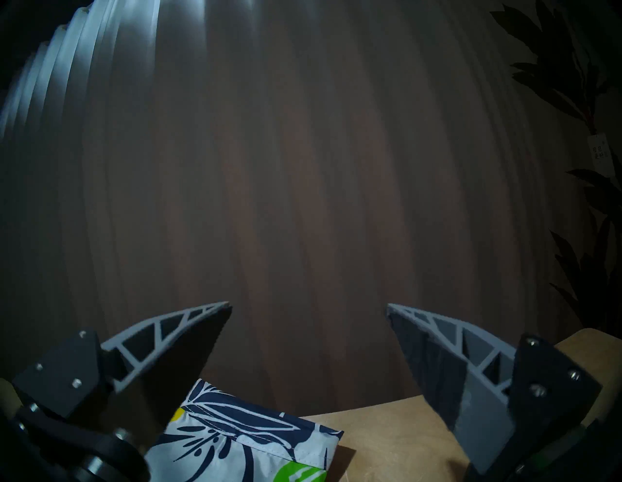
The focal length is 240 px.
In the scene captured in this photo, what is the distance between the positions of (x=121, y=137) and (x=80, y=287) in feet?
2.092

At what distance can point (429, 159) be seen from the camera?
72.4 cm

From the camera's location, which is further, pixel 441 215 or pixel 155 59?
pixel 155 59

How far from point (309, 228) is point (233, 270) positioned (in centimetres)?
29.5

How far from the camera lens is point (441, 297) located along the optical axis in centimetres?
73.4

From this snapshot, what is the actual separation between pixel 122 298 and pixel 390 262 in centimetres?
98.9

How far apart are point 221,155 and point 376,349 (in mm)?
838

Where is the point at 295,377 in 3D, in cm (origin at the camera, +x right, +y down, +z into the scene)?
(-4.1, 48.5, 79.1)

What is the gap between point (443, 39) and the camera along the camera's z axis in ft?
2.310

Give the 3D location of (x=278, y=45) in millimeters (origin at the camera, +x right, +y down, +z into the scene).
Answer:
(-105, -689, 760)

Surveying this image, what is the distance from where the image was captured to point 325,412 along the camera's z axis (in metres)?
0.789

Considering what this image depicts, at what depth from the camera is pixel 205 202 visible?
791mm

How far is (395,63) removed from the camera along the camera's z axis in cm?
72.6

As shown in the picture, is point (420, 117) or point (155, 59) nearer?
point (420, 117)

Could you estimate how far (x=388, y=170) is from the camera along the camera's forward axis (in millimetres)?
735

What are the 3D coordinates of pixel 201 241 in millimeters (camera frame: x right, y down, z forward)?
(-367, 9, 797)

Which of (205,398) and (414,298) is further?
(414,298)

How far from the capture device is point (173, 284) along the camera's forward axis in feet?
2.646

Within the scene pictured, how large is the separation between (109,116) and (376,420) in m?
1.271

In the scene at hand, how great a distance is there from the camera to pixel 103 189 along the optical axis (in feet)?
2.674

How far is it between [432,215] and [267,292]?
1.943 feet
